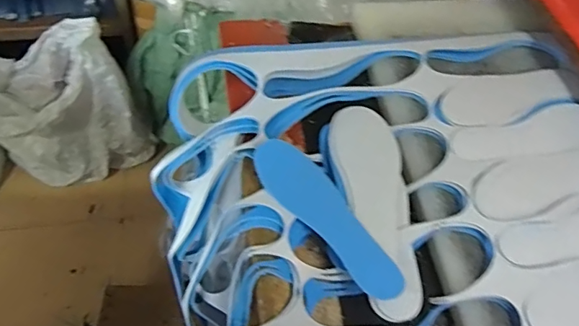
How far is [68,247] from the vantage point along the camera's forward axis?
1.573m

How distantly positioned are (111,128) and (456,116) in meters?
1.259

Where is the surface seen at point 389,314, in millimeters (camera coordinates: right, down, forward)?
(117, 177, 574)

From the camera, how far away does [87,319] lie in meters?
1.459

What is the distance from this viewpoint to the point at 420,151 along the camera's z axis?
699 mm

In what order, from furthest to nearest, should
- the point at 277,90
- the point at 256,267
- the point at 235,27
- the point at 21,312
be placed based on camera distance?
the point at 21,312 > the point at 235,27 > the point at 277,90 > the point at 256,267

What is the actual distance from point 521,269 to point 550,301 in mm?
45

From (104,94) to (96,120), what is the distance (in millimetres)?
116

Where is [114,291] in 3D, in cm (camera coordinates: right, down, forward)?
(-51.1, 37.4, 142.3)

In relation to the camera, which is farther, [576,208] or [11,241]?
[11,241]

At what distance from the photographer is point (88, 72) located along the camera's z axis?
4.671ft

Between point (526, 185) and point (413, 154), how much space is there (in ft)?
0.501

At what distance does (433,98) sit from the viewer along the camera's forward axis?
741 millimetres

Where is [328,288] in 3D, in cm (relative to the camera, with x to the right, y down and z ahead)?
(4.5, 14.7, 57.4)

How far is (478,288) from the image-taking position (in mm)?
569

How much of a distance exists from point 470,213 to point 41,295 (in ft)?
4.455

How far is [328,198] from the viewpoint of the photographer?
632mm

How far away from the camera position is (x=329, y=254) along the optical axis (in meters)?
0.602

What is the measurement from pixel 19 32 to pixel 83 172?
0.499m

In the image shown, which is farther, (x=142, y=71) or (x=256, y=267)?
(x=142, y=71)

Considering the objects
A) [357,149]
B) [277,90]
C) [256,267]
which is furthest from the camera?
[277,90]

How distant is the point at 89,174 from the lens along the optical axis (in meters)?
1.715
